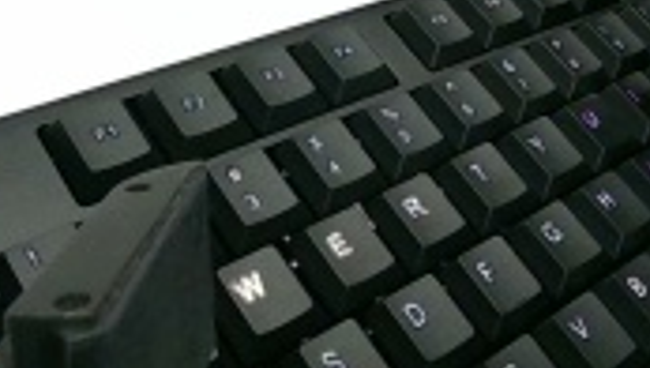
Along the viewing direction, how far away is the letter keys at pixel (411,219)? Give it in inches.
Somewhere near 6.3 in.

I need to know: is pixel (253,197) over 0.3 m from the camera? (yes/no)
no

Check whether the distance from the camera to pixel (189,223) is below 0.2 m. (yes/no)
yes

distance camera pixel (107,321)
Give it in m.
Looks like 0.071 m.

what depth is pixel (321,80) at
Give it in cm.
Around 17.8 cm.

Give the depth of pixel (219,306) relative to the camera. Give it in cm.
It's 14.2 cm away.

